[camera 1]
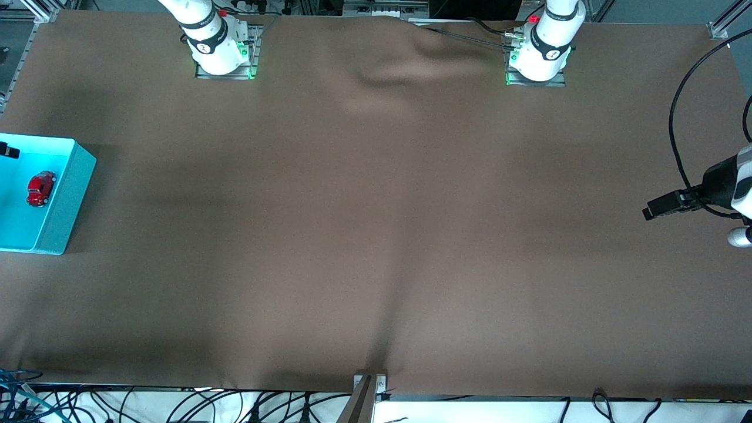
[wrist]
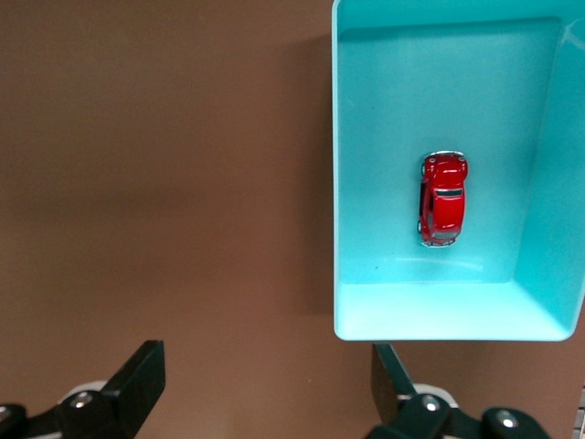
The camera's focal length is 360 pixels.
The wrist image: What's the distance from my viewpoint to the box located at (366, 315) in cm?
40.2 centimeters

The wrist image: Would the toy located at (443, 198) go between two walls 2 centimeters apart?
No

